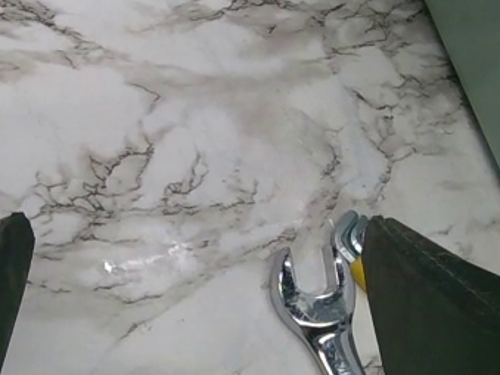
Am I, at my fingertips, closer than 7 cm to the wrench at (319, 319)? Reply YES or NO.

NO.

